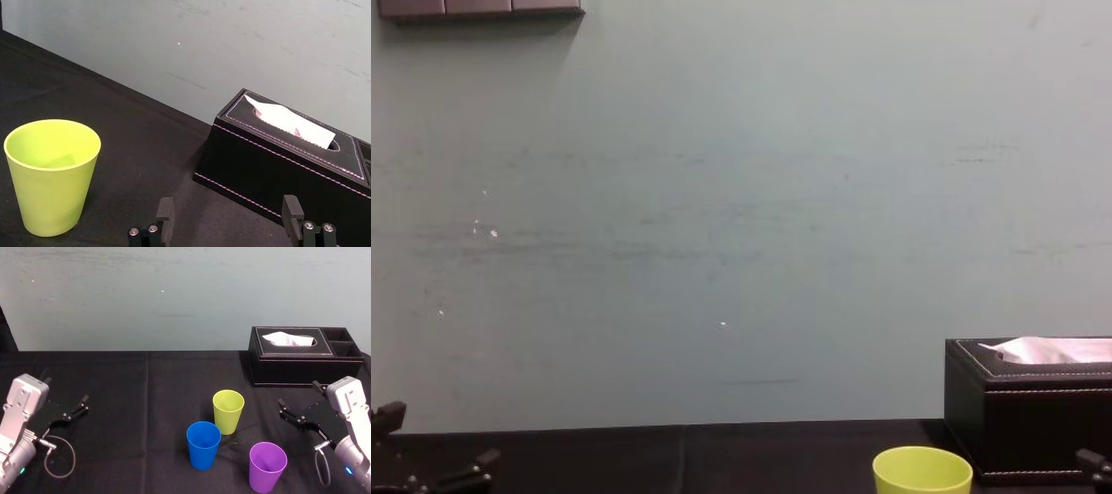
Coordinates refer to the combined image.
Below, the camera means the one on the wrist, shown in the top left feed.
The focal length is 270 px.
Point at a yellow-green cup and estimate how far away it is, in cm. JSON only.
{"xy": [52, 177], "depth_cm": 17.9}
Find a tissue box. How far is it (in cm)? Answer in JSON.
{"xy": [290, 170], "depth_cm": 28.6}
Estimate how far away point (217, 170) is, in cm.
32.0
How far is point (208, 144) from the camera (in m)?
0.310
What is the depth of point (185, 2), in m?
0.670
